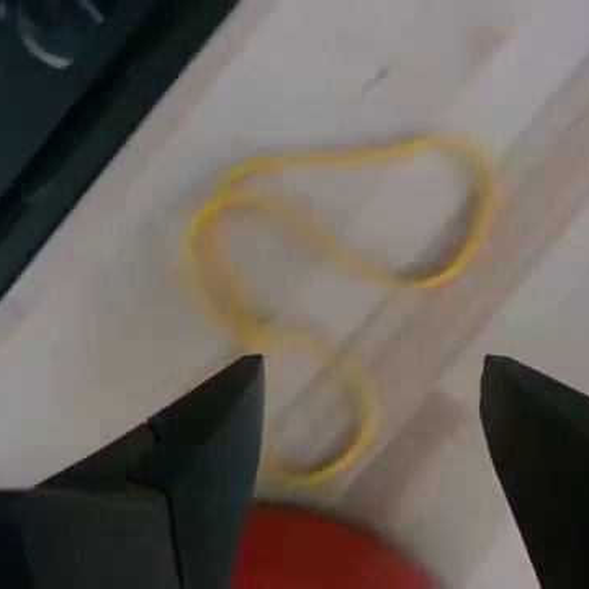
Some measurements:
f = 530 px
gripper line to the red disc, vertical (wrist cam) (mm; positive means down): 46
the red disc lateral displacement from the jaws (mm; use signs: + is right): -16
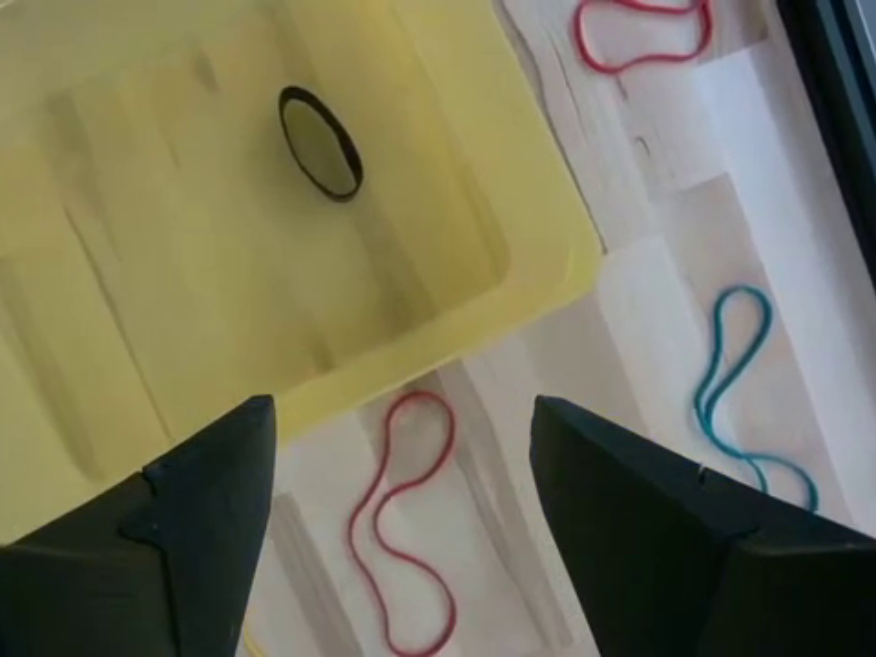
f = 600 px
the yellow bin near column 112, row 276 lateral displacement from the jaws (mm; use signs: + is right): -125
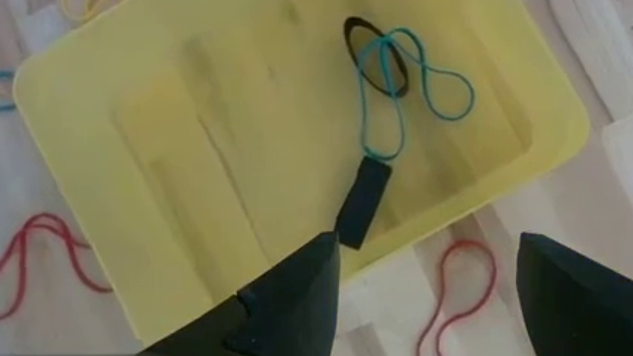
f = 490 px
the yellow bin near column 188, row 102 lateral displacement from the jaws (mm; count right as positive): -143
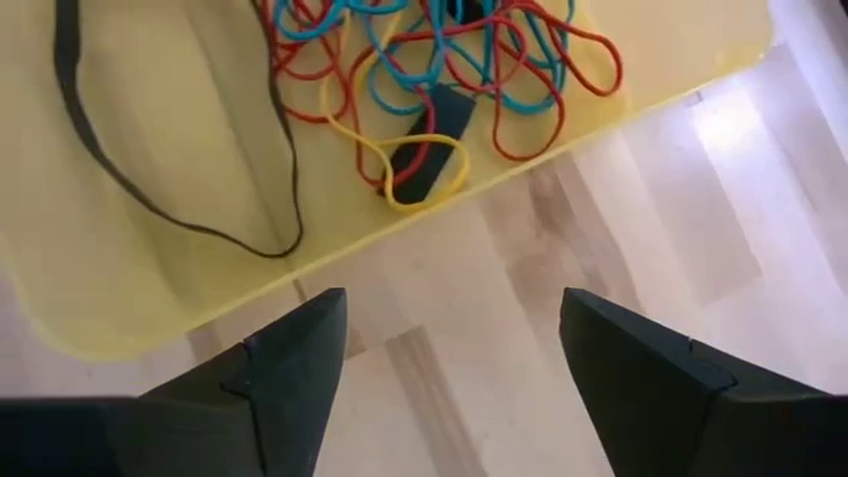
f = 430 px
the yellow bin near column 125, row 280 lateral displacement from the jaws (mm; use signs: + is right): -124
